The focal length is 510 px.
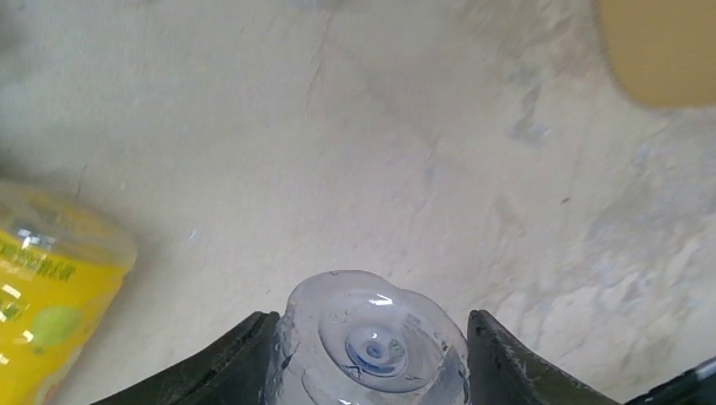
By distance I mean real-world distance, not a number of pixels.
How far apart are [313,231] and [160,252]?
0.288 feet

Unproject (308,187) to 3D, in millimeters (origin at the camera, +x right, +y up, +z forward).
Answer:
(-30, 9, 314)

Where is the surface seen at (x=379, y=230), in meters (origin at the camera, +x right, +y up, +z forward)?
(0.015, -0.019, 0.329)

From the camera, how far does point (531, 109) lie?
1.172 feet

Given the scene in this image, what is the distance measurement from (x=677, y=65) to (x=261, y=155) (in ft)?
0.894

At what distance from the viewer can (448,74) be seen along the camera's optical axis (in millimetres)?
336

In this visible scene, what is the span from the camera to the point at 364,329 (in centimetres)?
14.1

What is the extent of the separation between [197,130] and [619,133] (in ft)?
1.003

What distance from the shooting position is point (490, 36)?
1.128 ft

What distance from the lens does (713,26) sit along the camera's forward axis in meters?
0.283

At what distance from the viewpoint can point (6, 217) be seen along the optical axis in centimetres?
21.4

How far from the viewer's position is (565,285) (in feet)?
1.233

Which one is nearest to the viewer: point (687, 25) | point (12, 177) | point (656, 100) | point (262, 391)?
point (262, 391)

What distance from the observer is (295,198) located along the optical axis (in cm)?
31.2

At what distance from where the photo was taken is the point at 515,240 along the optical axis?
36.0cm

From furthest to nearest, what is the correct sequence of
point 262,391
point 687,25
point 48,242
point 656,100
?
point 656,100
point 687,25
point 48,242
point 262,391

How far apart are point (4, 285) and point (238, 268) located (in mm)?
118

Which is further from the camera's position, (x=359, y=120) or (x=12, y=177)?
(x=359, y=120)

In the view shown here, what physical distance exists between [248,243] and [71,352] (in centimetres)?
10.5

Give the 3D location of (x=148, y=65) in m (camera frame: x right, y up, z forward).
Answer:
(-0.111, 0.073, 0.285)

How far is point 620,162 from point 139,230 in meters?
0.344

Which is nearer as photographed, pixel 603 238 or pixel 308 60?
pixel 308 60
